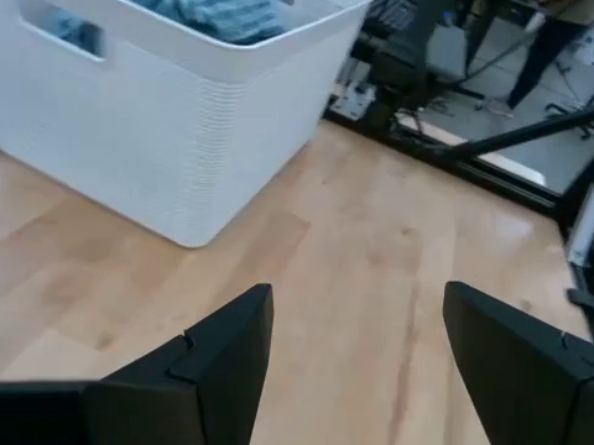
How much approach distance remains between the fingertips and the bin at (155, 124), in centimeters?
22.6 centimeters
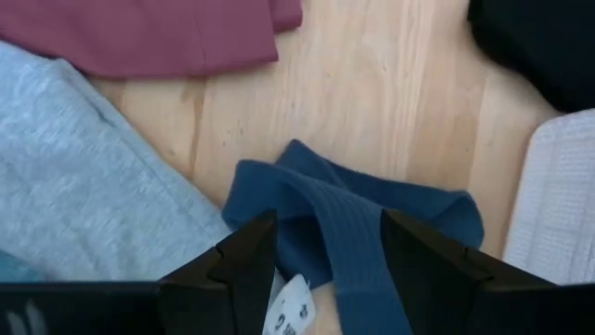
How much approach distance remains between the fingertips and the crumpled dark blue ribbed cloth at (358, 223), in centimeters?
4.1 centimeters
